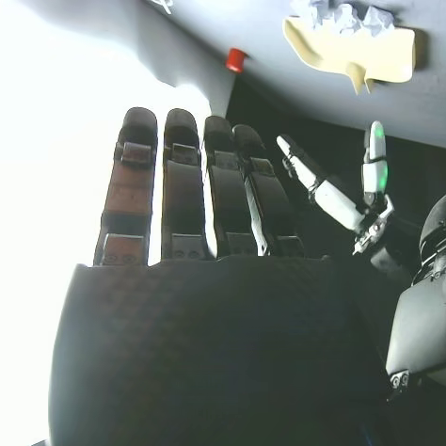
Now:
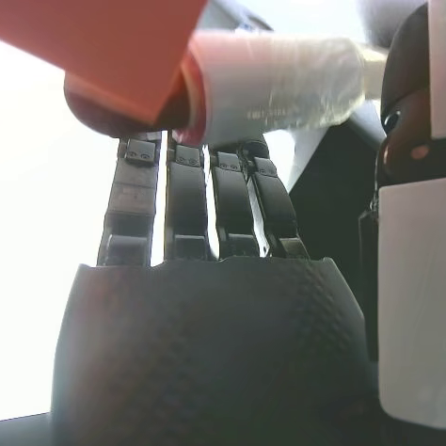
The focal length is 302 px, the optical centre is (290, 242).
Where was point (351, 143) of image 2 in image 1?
[254, 100]
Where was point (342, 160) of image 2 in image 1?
[251, 116]
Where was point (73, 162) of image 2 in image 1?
out of view
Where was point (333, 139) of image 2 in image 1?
[239, 98]
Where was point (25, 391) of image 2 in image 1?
[1, 430]
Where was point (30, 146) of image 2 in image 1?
out of view
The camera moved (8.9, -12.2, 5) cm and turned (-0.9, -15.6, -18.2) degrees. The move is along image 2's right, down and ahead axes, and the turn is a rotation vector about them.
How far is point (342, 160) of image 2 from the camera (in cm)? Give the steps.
Match in image 1: (251, 116)
Lens distortion: small
With the camera's turn undone = (251, 116) rotated by (0.9, 15.6, 18.2) degrees = (376, 115)
Disparity in y = 115 - 160 = -45 px
Pixels from centre = 115 - 242 = -127 px
Depth = (focal length * move down - pixels from centre * move ahead) / disparity = (302 * (-12.2) - (-127) * 5) / (-45) = (-3684.4 - (-635)) / (-45) = -3049.4 / (-45) = 67.8 cm
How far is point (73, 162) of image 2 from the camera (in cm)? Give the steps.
Match in image 1: out of view, so can't triangulate
Estimated depth: about 42.7 cm
